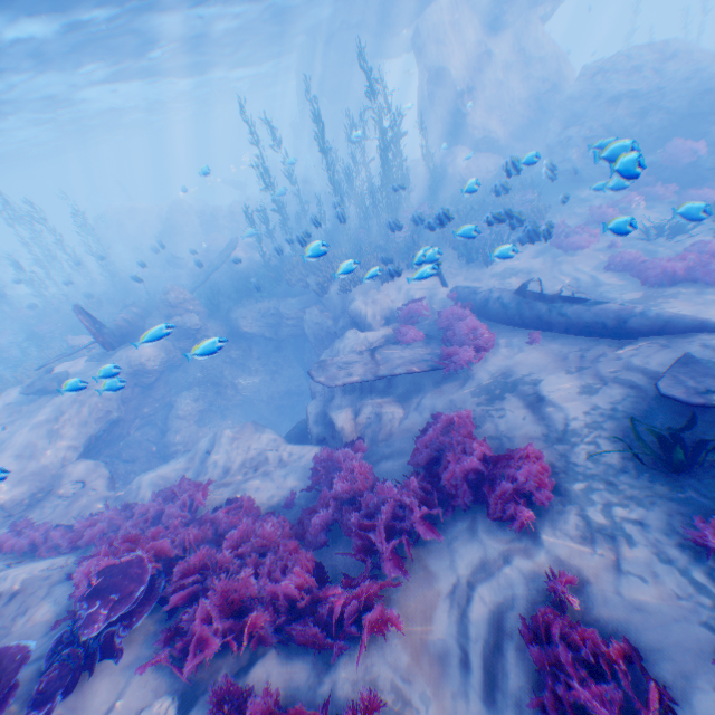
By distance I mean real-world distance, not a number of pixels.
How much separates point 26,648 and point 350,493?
470 cm

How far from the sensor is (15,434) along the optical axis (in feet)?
41.5

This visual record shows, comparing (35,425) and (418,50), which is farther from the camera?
(418,50)

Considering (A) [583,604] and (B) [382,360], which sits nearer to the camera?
(A) [583,604]

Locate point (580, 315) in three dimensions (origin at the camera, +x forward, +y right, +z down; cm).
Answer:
(877, 546, -103)

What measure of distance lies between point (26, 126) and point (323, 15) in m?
26.0

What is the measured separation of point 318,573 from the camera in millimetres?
5266

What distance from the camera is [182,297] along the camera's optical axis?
1678cm

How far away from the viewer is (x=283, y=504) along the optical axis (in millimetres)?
8125

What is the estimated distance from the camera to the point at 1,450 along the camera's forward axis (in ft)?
36.2

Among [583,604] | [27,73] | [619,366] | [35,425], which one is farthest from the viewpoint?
[27,73]

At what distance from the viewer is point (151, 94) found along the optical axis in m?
32.1

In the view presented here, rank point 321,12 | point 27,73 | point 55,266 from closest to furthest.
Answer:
1. point 27,73
2. point 321,12
3. point 55,266

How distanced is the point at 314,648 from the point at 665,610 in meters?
3.89

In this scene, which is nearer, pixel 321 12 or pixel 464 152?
pixel 464 152

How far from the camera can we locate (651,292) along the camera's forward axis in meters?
9.83

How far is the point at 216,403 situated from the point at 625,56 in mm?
27132

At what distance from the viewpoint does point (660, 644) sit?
3.42 m

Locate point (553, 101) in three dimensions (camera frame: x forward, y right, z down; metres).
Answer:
(21.20, 11.63, -15.21)

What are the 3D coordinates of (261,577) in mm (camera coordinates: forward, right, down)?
(4992, -1334, 3066)

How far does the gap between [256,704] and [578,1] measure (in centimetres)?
9299

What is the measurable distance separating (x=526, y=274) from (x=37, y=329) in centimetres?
2555

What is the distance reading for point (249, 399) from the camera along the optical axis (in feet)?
58.5
